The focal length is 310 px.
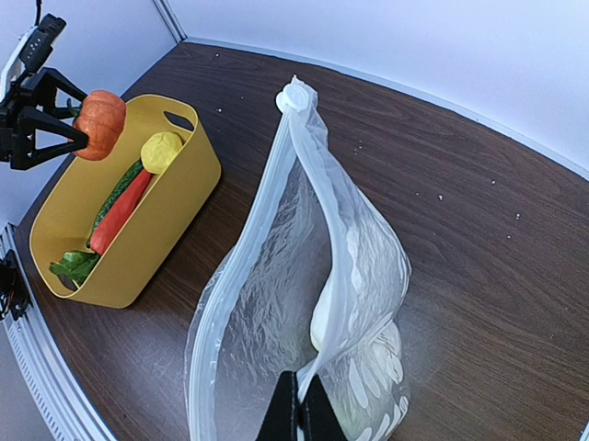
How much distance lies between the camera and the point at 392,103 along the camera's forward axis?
46.9 cm

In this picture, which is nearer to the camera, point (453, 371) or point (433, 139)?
point (453, 371)

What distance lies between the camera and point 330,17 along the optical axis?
1.509 feet

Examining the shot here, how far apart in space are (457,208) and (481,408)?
24.9 centimetres

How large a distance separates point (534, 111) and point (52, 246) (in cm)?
78.0

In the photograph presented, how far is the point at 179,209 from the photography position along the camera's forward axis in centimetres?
39.5

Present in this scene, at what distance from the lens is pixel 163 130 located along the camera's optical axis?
490 millimetres

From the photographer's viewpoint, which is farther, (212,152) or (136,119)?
(136,119)

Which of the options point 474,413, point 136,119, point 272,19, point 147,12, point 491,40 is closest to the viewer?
point 474,413

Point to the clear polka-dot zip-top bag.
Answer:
(276, 303)

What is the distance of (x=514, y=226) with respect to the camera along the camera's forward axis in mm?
340

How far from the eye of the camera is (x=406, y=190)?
1.299 ft

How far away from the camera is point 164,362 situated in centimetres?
35.8

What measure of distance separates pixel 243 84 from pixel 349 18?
241 millimetres

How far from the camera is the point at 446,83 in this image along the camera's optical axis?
1.413ft

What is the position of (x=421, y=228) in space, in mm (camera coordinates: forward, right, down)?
(368, 153, 12)

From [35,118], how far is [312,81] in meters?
0.449

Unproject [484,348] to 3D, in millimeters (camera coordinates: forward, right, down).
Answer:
(288, 209, 147)
